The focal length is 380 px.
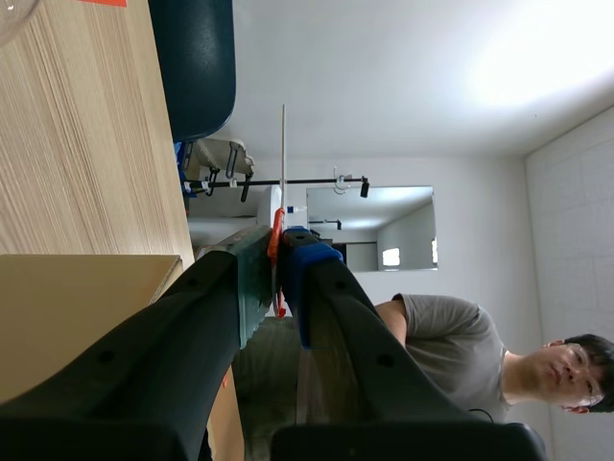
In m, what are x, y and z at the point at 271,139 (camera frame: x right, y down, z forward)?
(-0.242, -0.511, 2.174)

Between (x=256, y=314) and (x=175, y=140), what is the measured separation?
0.476 meters

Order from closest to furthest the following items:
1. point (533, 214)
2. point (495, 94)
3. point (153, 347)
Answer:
point (153, 347) → point (495, 94) → point (533, 214)

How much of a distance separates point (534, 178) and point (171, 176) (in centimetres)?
249.0

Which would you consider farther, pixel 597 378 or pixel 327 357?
pixel 597 378

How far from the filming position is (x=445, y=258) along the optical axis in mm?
2423

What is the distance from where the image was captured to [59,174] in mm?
268

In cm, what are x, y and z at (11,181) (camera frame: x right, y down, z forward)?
(-18.4, -2.9, 22.5)

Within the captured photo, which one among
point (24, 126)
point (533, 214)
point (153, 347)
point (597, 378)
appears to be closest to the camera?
point (153, 347)

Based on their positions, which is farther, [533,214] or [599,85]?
[533,214]

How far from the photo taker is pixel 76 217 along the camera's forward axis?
287 mm

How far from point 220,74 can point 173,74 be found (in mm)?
66

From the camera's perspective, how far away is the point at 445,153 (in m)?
2.406

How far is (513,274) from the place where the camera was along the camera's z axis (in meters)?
2.387

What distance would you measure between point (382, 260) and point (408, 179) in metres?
0.685

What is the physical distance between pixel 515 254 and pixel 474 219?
1.130 feet

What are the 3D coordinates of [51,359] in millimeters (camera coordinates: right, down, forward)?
(-98, 49, 138)

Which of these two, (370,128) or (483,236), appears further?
(483,236)

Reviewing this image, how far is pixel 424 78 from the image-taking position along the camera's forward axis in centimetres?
157.0

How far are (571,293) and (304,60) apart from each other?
1.900 metres

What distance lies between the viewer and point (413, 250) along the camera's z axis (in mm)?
2681

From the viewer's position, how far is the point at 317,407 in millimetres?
994

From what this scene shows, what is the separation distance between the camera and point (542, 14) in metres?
1.214
